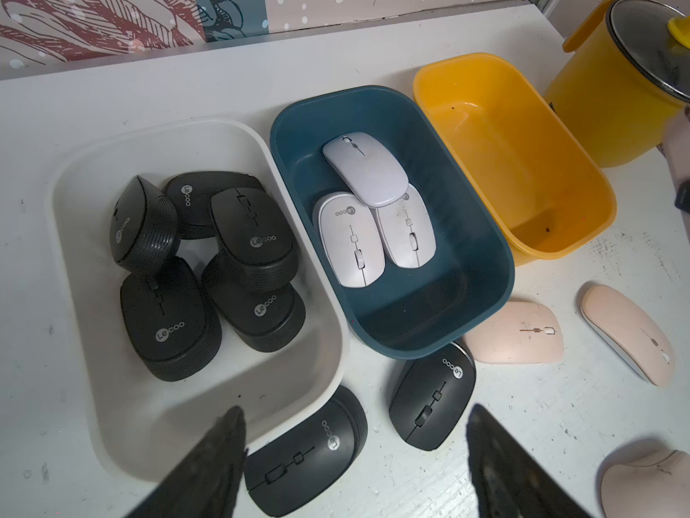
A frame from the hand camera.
Q1. The black mice @ [433, 393]: nearer than 13 centimetres to the end effector's fingertips? Reply YES or NO.
A1. NO.

Q2. How far ahead of your fingertips is the blue bin @ [424, 304], counting only the way the gripper faces? (in centimetres) Round it. Tell me briefly.
A2. Roughly 18 centimetres.

Q3. How far from the tips of my gripper is the black mouse @ [171, 319]? (in centimetres) Round it. Tell me briefly.
A3. Close to 19 centimetres.

Q4. How far ahead of the fingertips is the white mouse @ [344, 220], measured along the gripper's pointing direction? (in centimetres) Round it. Tell me briefly.
A4. The white mouse @ [344, 220]: 20 centimetres.

Q5. In this picture, the blue bin @ [424, 304] is left of the gripper or right? Tell me briefly.
A5. Easy: right.

Q6. How far across, left or right, is the white mouse @ [344, 220] from the jaws? (in centimetres) Round it. Tell me briefly.
A6. Probably 1 centimetre to the left.

